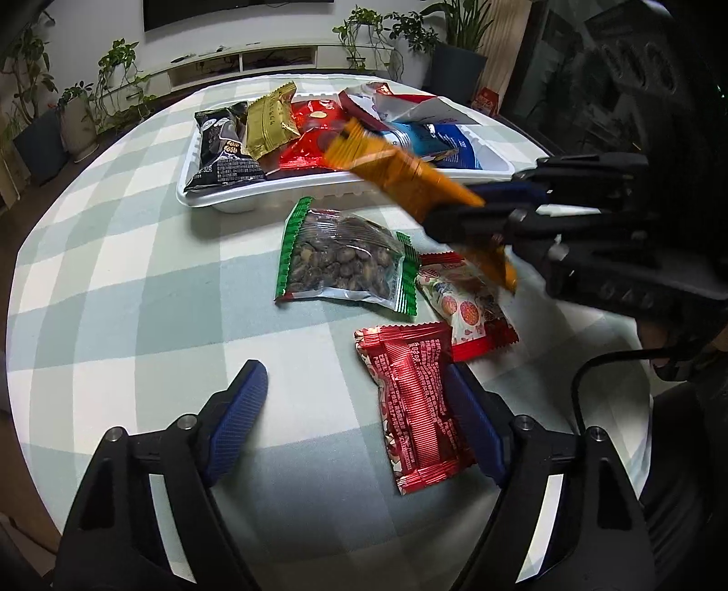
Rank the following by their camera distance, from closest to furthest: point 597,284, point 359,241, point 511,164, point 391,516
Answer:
point 597,284, point 391,516, point 359,241, point 511,164

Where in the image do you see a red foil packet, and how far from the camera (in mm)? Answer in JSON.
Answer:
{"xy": [414, 405], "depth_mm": 109}

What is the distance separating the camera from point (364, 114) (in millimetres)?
178

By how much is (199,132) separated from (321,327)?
202 millimetres

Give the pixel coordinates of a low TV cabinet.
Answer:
(246, 59)

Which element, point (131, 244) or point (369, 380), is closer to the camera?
point (369, 380)

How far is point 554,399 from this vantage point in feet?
0.404

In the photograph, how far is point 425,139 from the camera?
20.6 cm

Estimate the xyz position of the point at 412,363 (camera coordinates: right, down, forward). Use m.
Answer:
(0.025, 0.032, 0.120)

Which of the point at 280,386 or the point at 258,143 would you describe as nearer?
the point at 280,386

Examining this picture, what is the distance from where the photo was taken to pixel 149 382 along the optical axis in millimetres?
107

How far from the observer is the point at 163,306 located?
0.131 m

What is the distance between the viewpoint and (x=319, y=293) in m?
0.145

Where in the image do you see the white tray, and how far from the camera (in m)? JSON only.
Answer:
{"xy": [255, 196], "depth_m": 0.156}

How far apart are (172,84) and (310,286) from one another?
2.033m

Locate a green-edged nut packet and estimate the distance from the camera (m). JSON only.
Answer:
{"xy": [346, 264], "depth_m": 0.142}

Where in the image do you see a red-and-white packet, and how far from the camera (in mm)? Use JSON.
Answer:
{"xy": [464, 305], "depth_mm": 138}

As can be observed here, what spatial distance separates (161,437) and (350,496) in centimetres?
7.6

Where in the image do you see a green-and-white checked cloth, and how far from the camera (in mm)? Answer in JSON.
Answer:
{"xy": [137, 273], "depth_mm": 140}

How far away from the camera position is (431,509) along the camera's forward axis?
0.091m

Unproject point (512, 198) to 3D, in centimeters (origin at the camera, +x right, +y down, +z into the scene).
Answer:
(7.9, -4.7, 12.0)

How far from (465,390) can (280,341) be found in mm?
85

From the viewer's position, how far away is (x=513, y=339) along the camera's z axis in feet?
0.445
